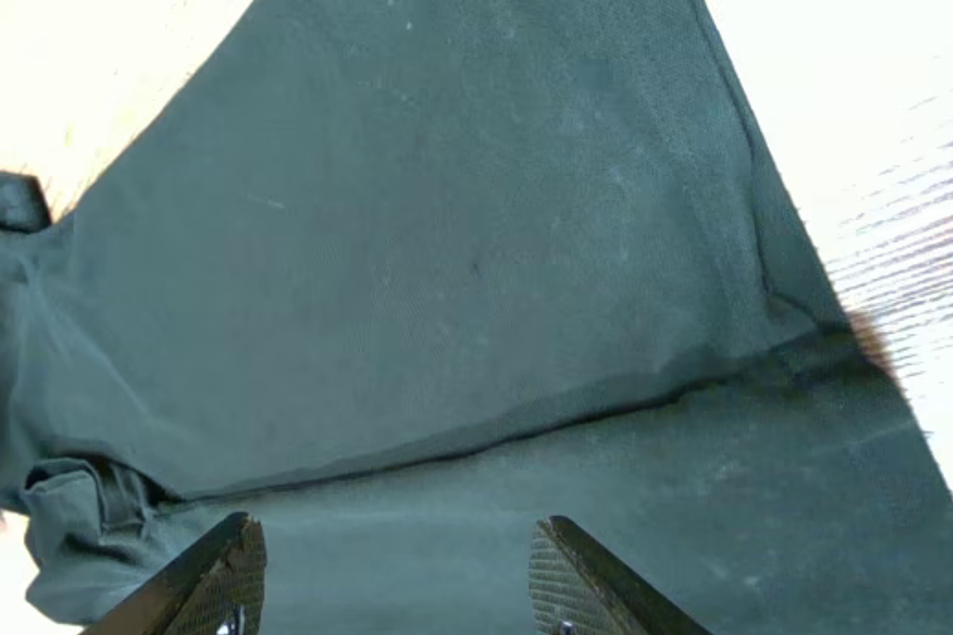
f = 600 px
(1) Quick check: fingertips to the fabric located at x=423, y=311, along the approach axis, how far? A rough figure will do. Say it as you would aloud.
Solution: six inches
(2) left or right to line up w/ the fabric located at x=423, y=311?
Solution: right
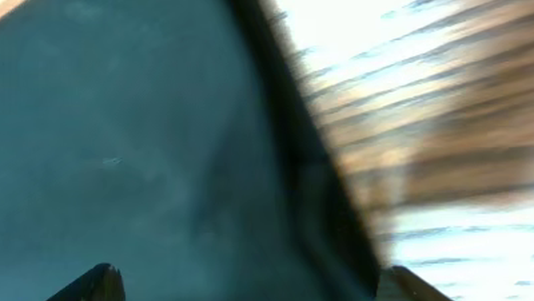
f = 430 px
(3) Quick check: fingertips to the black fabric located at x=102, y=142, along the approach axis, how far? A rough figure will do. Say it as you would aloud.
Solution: two inches
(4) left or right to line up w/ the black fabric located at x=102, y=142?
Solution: left
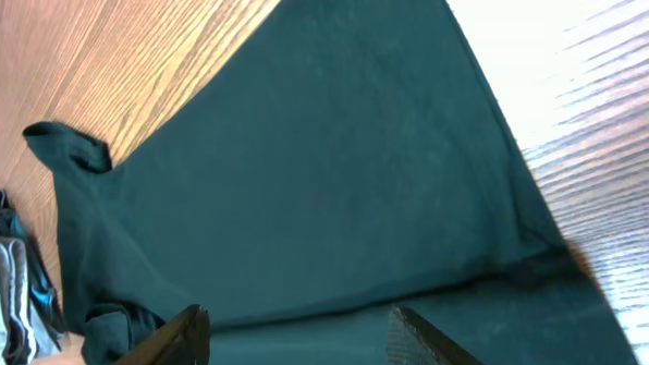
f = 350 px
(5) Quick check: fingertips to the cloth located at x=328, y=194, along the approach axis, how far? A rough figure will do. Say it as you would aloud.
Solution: six inches
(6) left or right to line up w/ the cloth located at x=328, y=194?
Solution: right
